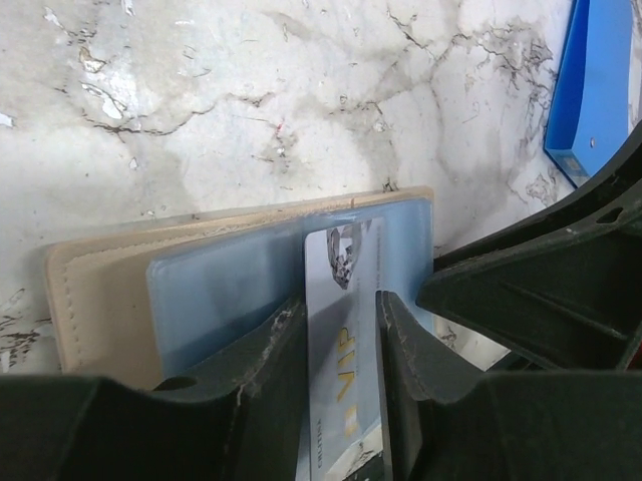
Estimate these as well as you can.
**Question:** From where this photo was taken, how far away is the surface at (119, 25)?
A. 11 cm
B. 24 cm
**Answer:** A. 11 cm

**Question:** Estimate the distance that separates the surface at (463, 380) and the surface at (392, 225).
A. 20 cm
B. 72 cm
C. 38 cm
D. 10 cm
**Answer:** D. 10 cm

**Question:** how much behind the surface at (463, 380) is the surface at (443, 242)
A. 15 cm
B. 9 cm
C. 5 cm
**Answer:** A. 15 cm

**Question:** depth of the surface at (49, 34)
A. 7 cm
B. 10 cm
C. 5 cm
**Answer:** B. 10 cm

